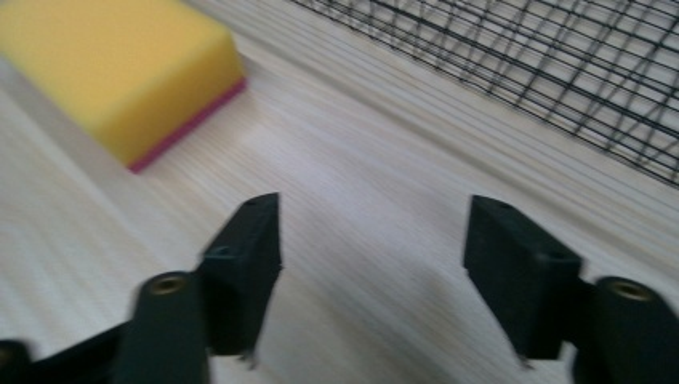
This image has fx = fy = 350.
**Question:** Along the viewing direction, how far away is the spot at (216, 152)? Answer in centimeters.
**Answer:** ~15 cm

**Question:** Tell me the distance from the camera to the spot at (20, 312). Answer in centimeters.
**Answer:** ~12 cm

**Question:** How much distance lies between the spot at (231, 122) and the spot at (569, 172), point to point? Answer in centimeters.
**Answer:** ~15 cm

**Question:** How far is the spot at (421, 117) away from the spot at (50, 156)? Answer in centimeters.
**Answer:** ~17 cm

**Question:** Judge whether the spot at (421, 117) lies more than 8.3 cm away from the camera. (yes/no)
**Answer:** Yes

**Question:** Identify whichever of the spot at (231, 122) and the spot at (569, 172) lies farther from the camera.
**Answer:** The spot at (231, 122)

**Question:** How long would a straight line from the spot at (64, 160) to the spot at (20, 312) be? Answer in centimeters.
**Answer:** ~7 cm

